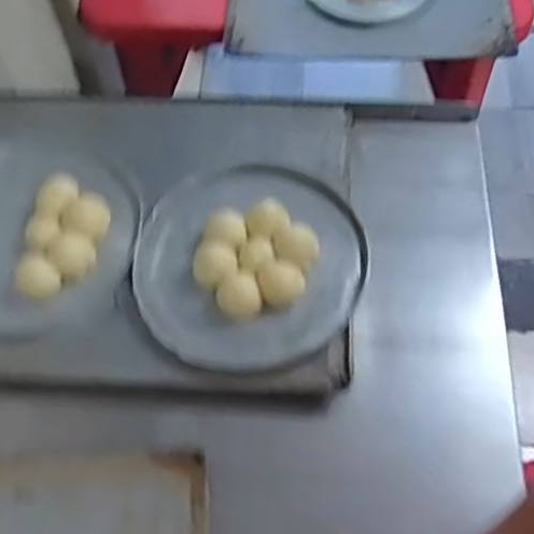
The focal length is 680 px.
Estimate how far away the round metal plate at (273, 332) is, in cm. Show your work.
Endpoints: (132, 266), (369, 266)
Real size ≈ 23.3 cm
Size in pixels = 369 − 132 = 237 px
Depth = focal length × real size / size in pixels = 680 × 23.3 / 237 = 66.9 cm
